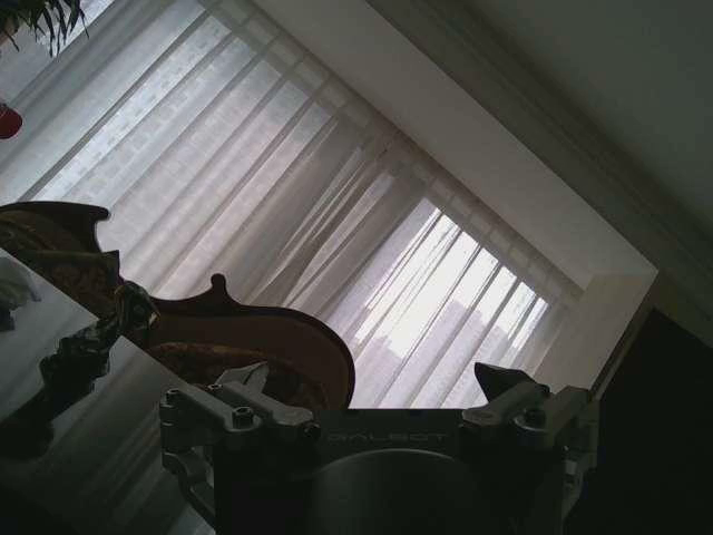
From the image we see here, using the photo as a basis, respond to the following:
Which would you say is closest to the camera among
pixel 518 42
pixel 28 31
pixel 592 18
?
pixel 592 18

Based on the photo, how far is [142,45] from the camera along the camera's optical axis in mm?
2437

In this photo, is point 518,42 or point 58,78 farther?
point 58,78

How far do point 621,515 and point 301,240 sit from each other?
1.984m

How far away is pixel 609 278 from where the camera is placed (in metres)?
2.307

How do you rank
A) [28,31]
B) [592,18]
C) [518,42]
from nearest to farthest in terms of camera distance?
1. [592,18]
2. [518,42]
3. [28,31]

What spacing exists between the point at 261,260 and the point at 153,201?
673 mm

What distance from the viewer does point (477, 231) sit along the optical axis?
284.8 centimetres

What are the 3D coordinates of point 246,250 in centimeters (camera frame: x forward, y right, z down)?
(249.6, -60.2, -11.8)

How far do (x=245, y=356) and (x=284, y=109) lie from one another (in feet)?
5.235

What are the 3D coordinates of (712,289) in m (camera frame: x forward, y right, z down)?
(2.071, 1.733, 0.089)

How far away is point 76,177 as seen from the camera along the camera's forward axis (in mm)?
2317

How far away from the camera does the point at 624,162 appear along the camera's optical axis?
1962 mm

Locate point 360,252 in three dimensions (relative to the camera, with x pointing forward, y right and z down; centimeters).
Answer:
(266.5, 5.2, -11.2)

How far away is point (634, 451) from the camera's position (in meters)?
1.760

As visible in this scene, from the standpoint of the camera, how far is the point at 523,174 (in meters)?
2.111

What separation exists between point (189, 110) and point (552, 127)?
75.50 inches

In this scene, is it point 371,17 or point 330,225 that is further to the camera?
point 330,225

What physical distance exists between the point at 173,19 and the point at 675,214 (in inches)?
111.97

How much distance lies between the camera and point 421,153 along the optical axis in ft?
9.174

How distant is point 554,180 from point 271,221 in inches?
59.35

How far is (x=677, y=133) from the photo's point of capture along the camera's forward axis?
168.7 cm

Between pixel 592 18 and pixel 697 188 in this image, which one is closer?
pixel 592 18
